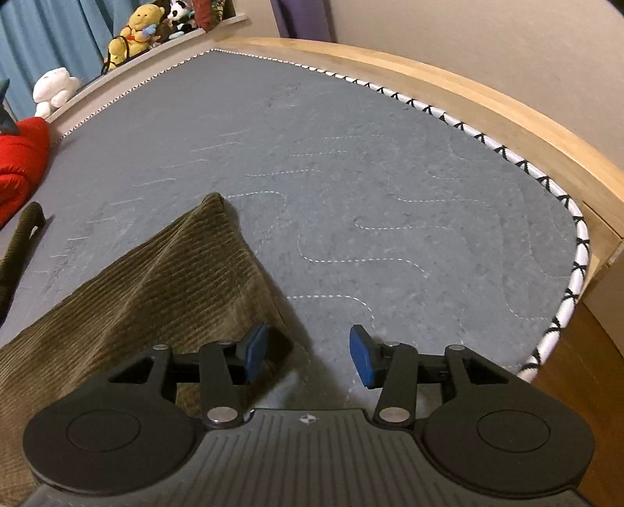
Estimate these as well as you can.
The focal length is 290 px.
What's the distance to the point at (145, 123) from the camera position? Roughly is fine. Write numbers in words.
Sixty centimetres.
Let me know the depth of the point at (435, 117). Roughly is fine. Write numbers in words.
Thirty-six centimetres.
I'm wondering how far the point at (529, 438) is from the point at (145, 123). Roughly is fine. Write numbers in words.
Eighty-four centimetres.
What's the camera's distance to the point at (529, 438)? Roughly is fine. Write numbers in words.
Four centimetres.
how far behind the point at (198, 238), depth-wise, is the point at (285, 178)? Roughly is fine. Write numbers in words.
Nine centimetres.
Answer this for the image: the point at (347, 86) closer to the camera than the point at (201, 89)?
Yes.
Now find how far the point at (198, 238) is from the point at (435, 117). Roughly is fine. Write numbers in words.
Thirty-six centimetres.
Find the distance between the point at (201, 89) and the point at (347, 86). Roughly is fine. Write numbers in words.
Forty-two centimetres.
